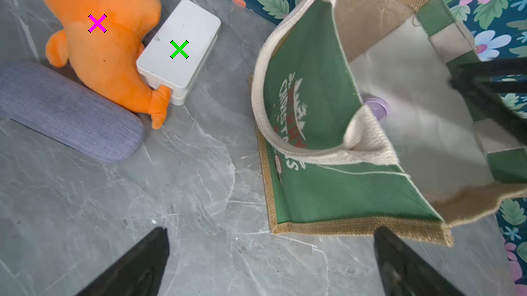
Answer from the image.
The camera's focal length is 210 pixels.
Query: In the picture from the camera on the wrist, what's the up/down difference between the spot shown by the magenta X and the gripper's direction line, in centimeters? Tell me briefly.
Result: That's 6.9 centimeters up, gripper frame.
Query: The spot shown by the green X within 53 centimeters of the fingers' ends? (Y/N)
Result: Y
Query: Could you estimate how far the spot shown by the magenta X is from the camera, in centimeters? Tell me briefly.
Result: Looks like 24.8 centimeters.
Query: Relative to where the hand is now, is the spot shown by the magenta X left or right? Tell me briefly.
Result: Left, as far as I can tell.
